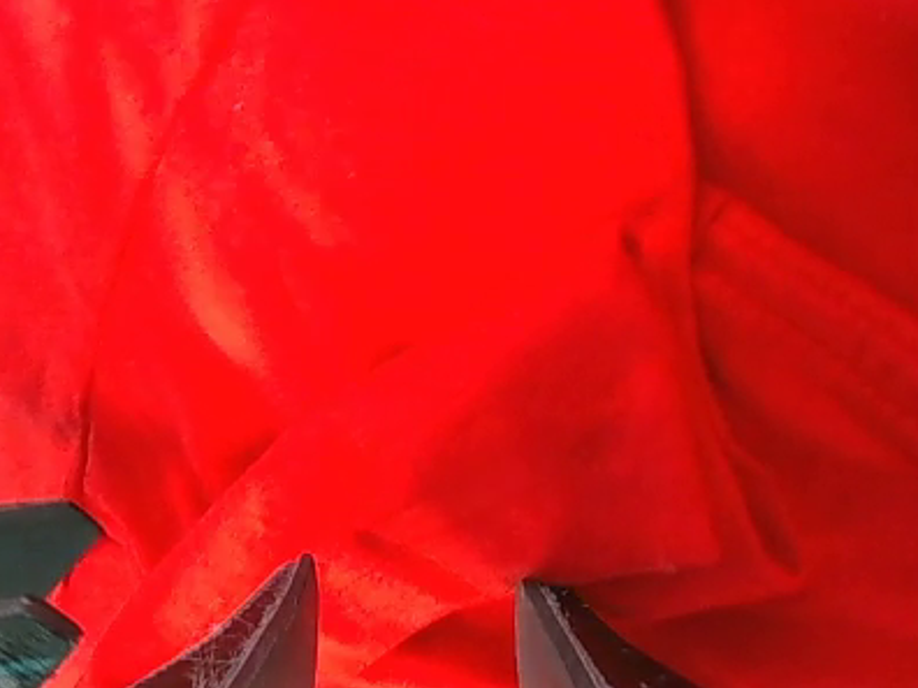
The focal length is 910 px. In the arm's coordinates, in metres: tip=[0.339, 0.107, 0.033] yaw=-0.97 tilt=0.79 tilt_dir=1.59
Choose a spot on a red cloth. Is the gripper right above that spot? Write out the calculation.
Red cloth: at (691, 260)
Going straight down, the gripper lands at: (415, 585)
Error right in the image ≈ 0.036 m
Error up in the image ≈ 0.058 m
Image right, in the arm's axes = (cos(yaw), sin(yaw)) = (cos(-0.97), sin(-0.97)) = (0.565, -0.825)
Image up, in the arm's axes = (-sin(yaw), cos(yaw)) = (0.825, 0.565)
Move = error right * image right + error up * image up = 0.036 * (0.565, -0.825) + 0.058 * (0.825, 0.565) = (0.068, 0.003) m
Goal = tip + move = (0.339, 0.107) + (0.068, 0.003) = (0.407, 0.110) m
Distance to move = sqrt(0.068^2 + 0.003^2) = 0.068 m
Lined up (within 0.02 m)? 0.068 >= 0.02, so no
